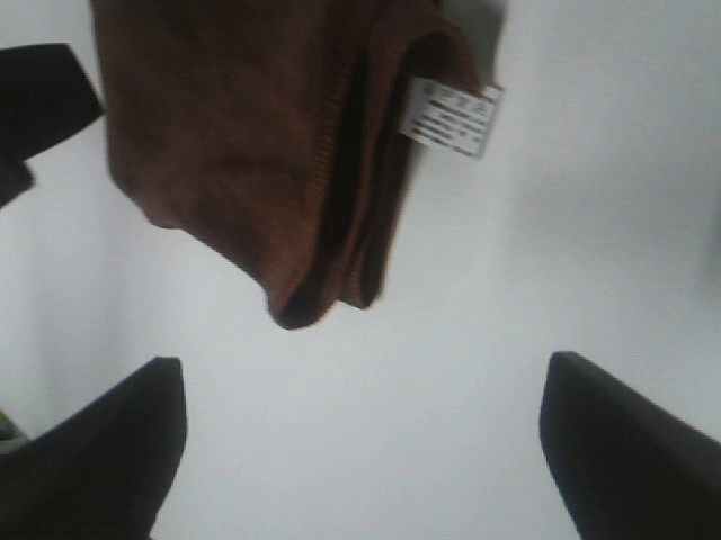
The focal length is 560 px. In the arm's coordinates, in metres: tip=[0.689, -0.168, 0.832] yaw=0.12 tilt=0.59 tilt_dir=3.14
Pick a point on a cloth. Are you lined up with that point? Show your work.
Cloth: at (254, 141)
Going straight down, the gripper lands at: (487, 290)
Offset right in the picture ≈ -0.094 m
Offset up in the picture ≈ 0.042 m
Picture right, in the arm's axes = (cos(yaw), sin(yaw)) = (cos(0.12), sin(0.12)) = (0.993, 0.120)
Picture up, in the arm's axes = (-sin(yaw), cos(yaw)) = (-0.120, 0.993)
Move = offset right × picture right + offset up × picture up = -0.094 × (0.993, 0.120) + 0.042 × (-0.120, 0.993) = (-0.098, 0.030) m
Target = tip + move = (0.689, -0.168) + (-0.098, 0.030) = (0.591, -0.138) m
Distance to move = √((-0.098)² + 0.030²) = 0.102 m
Lined up (within 0.02 m)? 0.102 ≥ 0.02, so no
